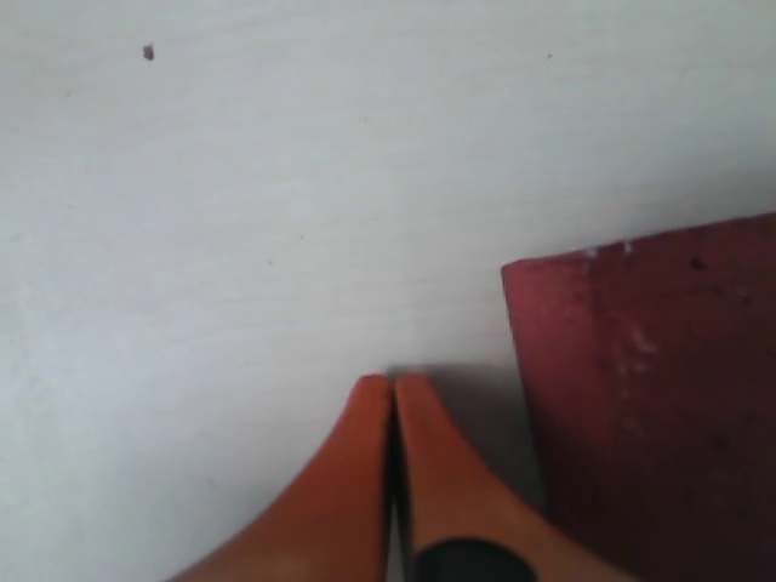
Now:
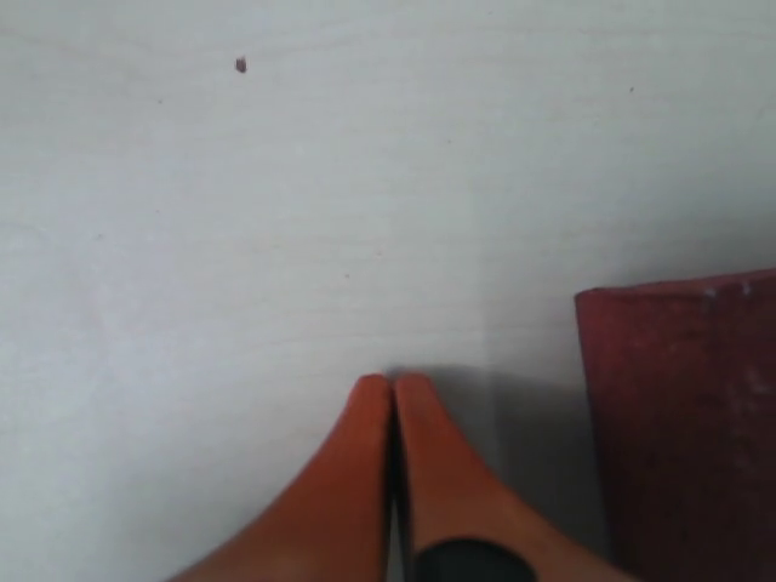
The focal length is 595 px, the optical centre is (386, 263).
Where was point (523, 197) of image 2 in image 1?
[445, 173]
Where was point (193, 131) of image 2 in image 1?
[103, 126]
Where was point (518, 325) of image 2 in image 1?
[447, 302]
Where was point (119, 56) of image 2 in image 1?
[21, 54]
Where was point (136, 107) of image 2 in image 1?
[42, 105]
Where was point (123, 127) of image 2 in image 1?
[29, 127]
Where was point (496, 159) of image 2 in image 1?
[417, 137]
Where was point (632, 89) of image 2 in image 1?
[549, 57]
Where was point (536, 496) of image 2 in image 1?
hidden
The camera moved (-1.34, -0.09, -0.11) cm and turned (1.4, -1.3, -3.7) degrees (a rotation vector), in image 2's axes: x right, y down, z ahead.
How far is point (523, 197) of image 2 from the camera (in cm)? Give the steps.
Same point in image 1: (445, 173)
Lens distortion: small
Corrected for the turn = (445, 173) rotated by (-1.4, 1.3, 3.7) degrees = (464, 192)
Shift in x = 464 − 523 = -59 px
Pixels from centre = 464 − 386 = 78 px
Depth = (focal length × move right − pixels from centre × move ahead) ÷ shift = (595 × (-1.34) − 78 × (-0.11)) ÷ (-59) = (-797.3 − (-8.58)) ÷ (-59) = -788.72 ÷ (-59) = 13.4 cm
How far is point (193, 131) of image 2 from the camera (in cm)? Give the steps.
Same point in image 1: (103, 126)
Lens distortion: small
Corrected for the turn = (103, 126) rotated by (-1.4, 1.3, 3.7) degrees = (130, 125)
Shift in x = 130 − 193 = -63 px
Pixels from centre = 130 − 386 = -256 px
Depth = (focal length × move right − pixels from centre × move ahead) ÷ shift = (595 × (-1.34) − (-256) × (-0.11)) ÷ (-63) = (-797.3 − 28.16) ÷ (-63) = -825.46 ÷ (-63) = 13.1 cm
